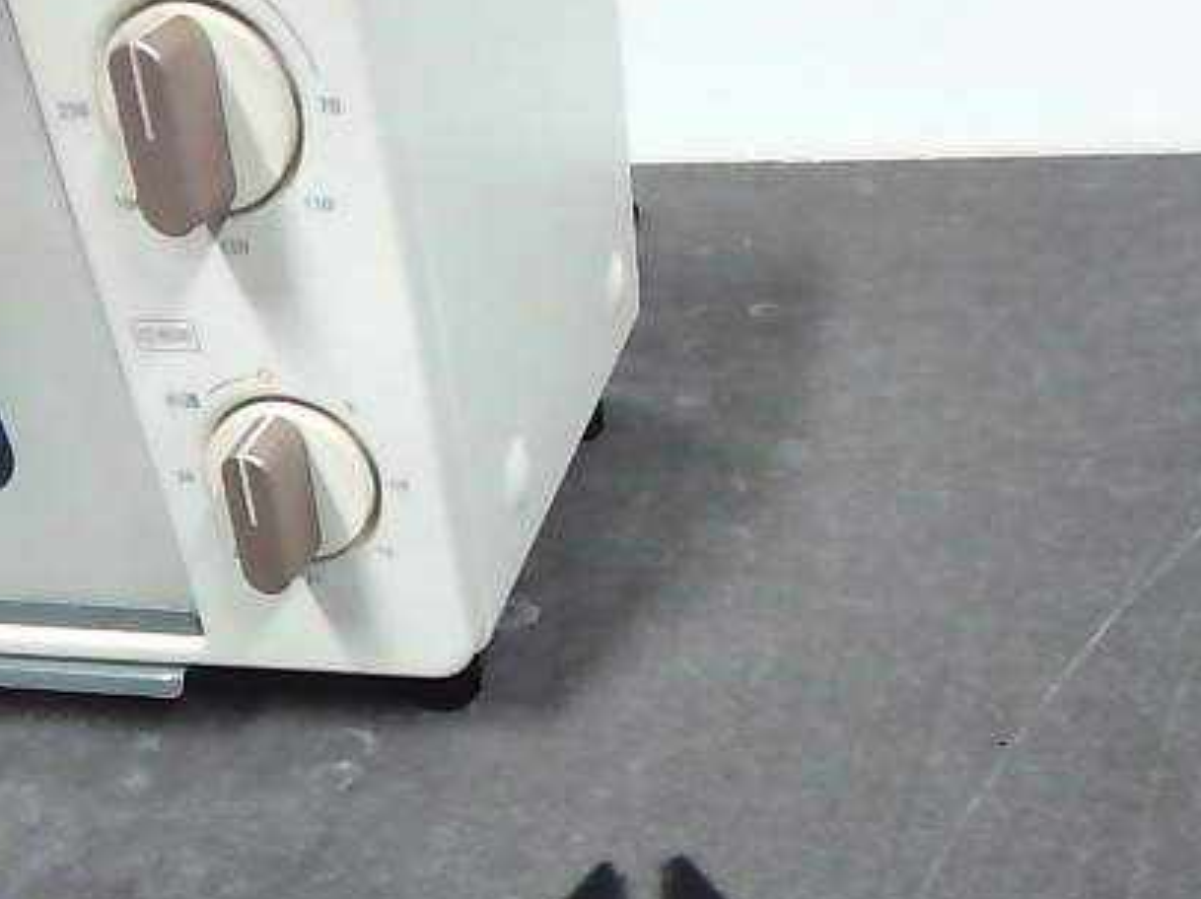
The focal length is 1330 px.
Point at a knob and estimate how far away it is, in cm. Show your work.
Location: (202, 99)
Edges: (120, 136), (289, 81)
Span in the image = sqrt((289 - 120)^2 + (136 - 81)^2) = 178 px
True span: about 2.9 cm
Depth = focal length * true span / span in the image = 1330 * 2.9 / 178 = 21.7 cm
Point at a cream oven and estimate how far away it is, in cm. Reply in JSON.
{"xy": [155, 288], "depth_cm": 25.7}
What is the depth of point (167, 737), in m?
0.333
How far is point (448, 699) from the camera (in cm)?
33.6
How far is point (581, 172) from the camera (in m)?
0.369
